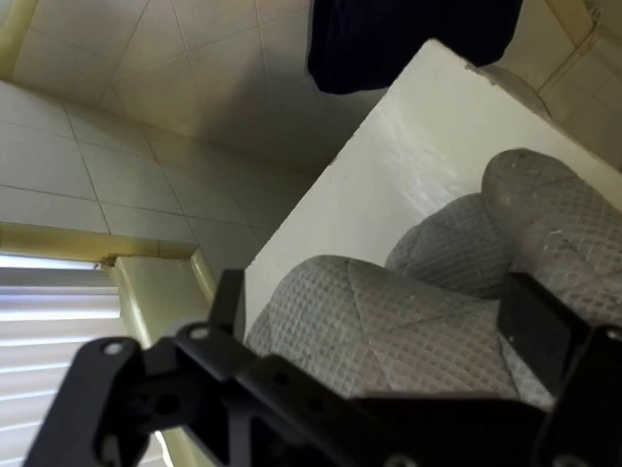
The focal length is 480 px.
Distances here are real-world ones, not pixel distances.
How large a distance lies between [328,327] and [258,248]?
1.348 ft

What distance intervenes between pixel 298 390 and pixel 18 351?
12.63 inches

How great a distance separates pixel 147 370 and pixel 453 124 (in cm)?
28.3

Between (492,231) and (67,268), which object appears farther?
(67,268)

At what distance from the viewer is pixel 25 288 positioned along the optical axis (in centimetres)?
36.3

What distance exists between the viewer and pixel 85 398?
0.292 ft

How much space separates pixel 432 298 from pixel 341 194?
192 mm

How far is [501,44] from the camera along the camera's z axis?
759 mm

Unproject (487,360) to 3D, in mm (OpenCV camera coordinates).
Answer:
(69, 50, 193)

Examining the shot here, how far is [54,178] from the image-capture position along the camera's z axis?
467 mm

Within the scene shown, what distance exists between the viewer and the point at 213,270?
1.713ft

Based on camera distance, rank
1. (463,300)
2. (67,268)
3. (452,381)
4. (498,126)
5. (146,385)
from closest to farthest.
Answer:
(146,385)
(452,381)
(463,300)
(498,126)
(67,268)

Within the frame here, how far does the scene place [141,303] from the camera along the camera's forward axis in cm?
43.3

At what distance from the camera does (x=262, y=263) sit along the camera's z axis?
44.1 centimetres

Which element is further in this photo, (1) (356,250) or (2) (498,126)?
(1) (356,250)

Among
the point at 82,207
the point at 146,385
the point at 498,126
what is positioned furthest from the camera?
the point at 82,207

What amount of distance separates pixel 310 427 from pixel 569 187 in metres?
0.192

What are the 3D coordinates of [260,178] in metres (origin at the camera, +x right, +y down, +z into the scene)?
(-0.084, -0.092, 0.786)

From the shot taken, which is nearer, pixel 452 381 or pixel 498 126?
pixel 452 381

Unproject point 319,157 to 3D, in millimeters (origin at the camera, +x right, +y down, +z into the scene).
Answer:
(16, -146, 924)

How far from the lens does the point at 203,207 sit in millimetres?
607

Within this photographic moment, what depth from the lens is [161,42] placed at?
0.606 metres

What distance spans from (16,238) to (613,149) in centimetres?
114.2
